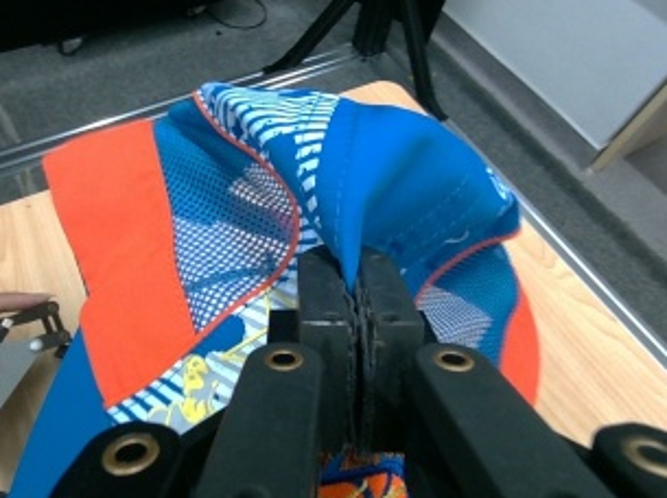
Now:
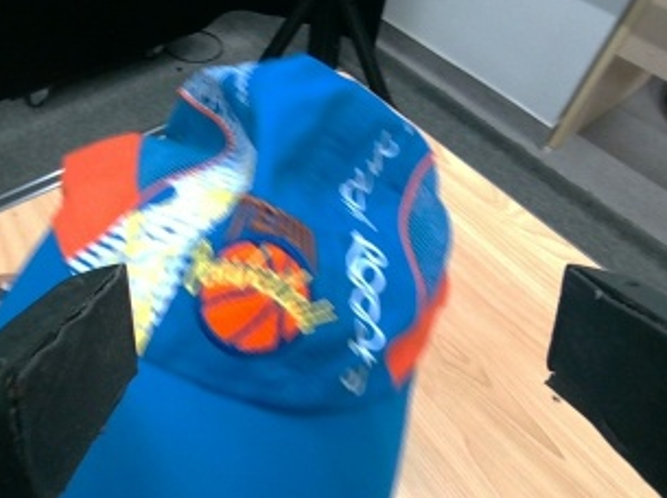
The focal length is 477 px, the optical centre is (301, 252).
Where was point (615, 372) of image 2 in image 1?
on the gripper
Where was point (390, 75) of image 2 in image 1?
[437, 69]
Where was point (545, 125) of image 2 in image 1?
[592, 146]
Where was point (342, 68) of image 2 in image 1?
[387, 54]
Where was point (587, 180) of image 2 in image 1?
[626, 210]
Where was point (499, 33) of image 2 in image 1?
[561, 42]
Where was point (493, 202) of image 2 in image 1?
[540, 258]
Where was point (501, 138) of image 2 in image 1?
[543, 153]
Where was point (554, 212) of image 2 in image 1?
[586, 240]
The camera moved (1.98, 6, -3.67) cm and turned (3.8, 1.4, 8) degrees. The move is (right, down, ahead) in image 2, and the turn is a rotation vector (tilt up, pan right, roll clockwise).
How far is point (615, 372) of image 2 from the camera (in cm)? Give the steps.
Same point in image 1: it moves with the camera, so can't triangulate
Depth ≈ 7.5 cm
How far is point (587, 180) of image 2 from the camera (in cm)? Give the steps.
Same point in image 1: (626, 210)
Lens distortion: small
Corrected for the turn = (626, 210) rotated by (-3.8, -1.4, -8) degrees = (601, 199)
Shift in y = 199 − 180 = 19 px
Pixels from centre = 199 − 252 = -53 px
Depth = (focal length × move down − pixels from centre × move ahead) ÷ shift = (477 × 6 − (-53) × (-3.67)) ÷ 19 = (2862 − 194.51) ÷ 19 = 2667.49 ÷ 19 = 140.4 cm
